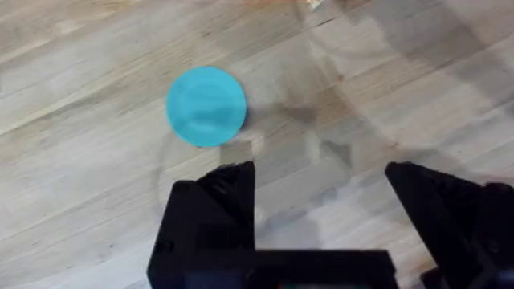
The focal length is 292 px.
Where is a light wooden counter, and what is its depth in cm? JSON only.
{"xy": [88, 200], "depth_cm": 42.4}
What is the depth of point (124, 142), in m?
0.424
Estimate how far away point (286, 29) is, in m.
0.431
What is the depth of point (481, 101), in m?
0.443
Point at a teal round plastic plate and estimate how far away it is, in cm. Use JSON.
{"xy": [206, 104], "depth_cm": 42.3}
